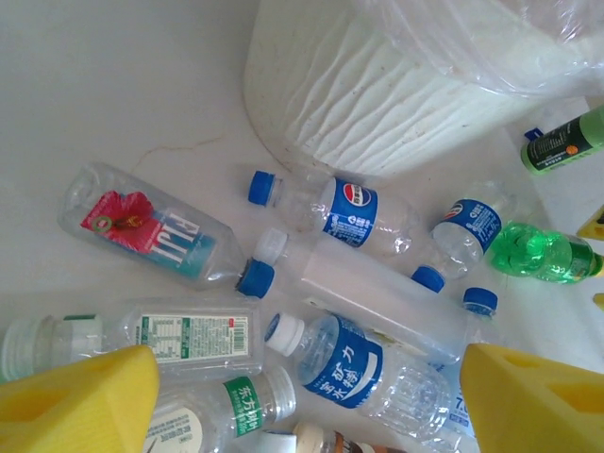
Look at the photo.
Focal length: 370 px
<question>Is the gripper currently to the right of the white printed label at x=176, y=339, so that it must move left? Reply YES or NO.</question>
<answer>YES</answer>
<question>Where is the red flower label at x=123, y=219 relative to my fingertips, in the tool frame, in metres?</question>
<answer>left: 0.130 meters, down: 0.037 meters, forward: 0.168 meters</answer>
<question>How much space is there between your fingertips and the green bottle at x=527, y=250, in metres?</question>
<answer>0.399 meters</answer>
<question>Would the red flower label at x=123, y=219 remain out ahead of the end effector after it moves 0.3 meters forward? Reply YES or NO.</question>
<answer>NO</answer>
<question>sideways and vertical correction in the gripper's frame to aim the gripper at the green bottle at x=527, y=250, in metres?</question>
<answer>right: 0.244 meters, down: 0.129 meters</answer>
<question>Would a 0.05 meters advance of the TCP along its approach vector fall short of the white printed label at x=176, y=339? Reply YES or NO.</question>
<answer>YES</answer>
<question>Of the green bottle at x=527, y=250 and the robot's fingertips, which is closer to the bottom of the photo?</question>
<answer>the robot's fingertips</answer>
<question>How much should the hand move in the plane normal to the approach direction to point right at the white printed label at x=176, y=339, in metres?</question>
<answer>left: 0.086 meters, down: 0.102 meters</answer>
